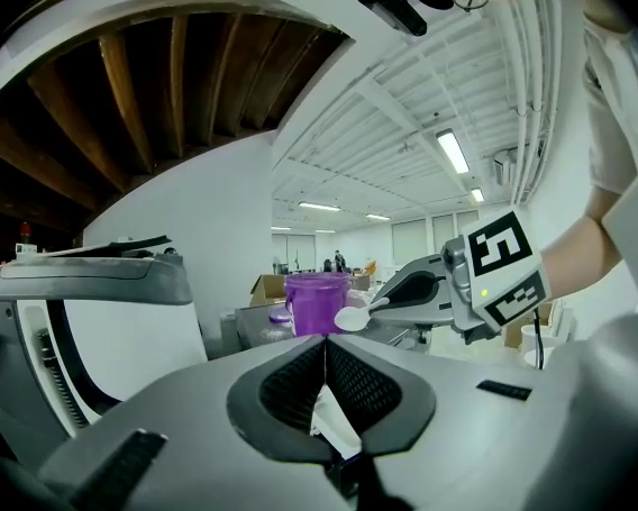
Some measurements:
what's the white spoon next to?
The white spoon is next to the purple bucket-like container.
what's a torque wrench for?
It tightens a bolt or nut to a specific torque.
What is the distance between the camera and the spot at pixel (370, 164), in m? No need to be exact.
2.6
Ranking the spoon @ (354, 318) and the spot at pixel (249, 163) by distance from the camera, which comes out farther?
spot at pixel (249, 163)
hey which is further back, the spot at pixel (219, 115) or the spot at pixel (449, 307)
spot at pixel (219, 115)
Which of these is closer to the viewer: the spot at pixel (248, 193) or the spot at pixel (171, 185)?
spot at pixel (171, 185)
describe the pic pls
A wide-angle view over dark gripper jaws in a white-walled room, with a person's arm at the right by a gripper with black-and-white markers, and a purple container in the middle.
